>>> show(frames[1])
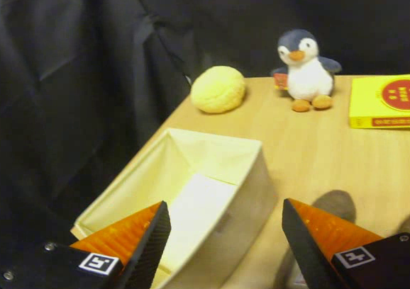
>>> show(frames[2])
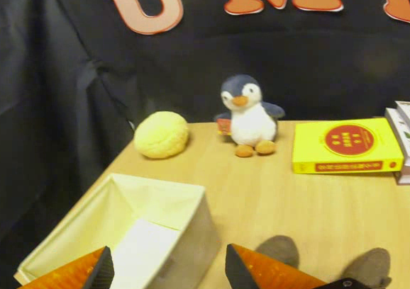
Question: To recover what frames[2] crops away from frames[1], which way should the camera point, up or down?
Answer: down

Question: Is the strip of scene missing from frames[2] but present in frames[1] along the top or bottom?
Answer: bottom

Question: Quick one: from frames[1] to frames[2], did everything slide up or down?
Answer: down

